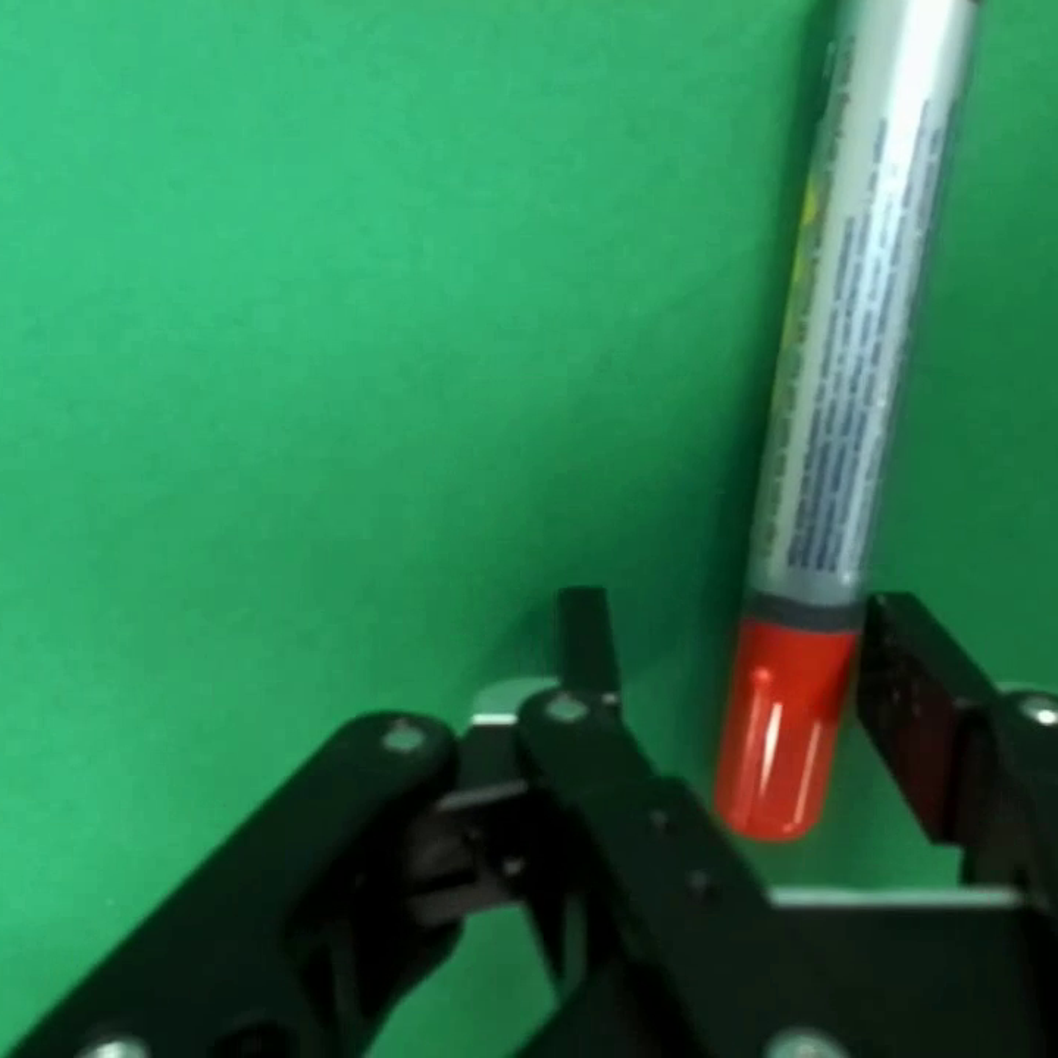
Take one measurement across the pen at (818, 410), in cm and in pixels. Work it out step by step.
True span ~ 1.7 cm
Edge pixels: (772, 402), (889, 424)
Span in the image = sqrt((889 - 772)**2 + (424 - 402)**2) = 119 px
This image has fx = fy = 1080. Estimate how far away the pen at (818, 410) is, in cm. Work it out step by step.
Depth = focal length * true span / span in the image = 1080 * 1.7 / 119 = 15.4 cm
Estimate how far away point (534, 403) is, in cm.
16.6
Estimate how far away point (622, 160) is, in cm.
15.8
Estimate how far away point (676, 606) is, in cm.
17.4
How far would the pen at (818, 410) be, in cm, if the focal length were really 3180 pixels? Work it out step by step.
Depth = focal length * true span / span in the image = 3180 * 1.7 / 119 = 45.4 cm
